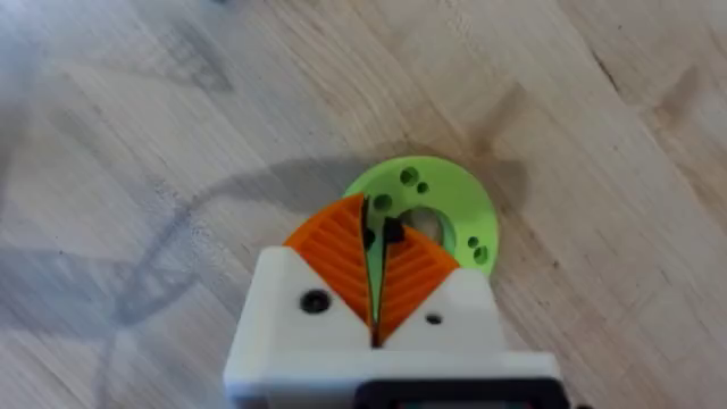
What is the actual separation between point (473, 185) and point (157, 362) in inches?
7.46

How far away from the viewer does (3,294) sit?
0.692 feet

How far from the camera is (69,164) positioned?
0.211 metres

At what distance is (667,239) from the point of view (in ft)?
0.821

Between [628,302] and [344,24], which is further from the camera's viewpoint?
[628,302]

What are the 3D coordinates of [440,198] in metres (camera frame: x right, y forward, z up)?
(0.035, 0.202, 0.000)

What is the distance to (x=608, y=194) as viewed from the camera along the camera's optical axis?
24.4 cm

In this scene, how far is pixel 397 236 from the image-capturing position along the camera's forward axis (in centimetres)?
17.8

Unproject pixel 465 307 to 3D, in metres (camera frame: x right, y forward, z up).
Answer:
(0.034, 0.145, -0.038)

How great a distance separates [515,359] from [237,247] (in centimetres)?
15.7

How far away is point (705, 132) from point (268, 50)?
0.259m

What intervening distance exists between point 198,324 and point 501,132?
197 millimetres

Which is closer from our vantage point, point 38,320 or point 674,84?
point 38,320

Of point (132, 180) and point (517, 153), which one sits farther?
point (517, 153)

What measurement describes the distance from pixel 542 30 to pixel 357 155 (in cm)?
12.6

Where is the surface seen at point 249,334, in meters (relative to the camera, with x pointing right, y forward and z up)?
(-0.036, 0.124, -0.041)

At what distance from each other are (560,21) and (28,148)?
0.290m

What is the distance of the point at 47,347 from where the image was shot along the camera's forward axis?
21.5cm

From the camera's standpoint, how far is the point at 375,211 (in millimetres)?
201

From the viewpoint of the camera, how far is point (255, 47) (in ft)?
0.713

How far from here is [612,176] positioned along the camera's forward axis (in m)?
0.244
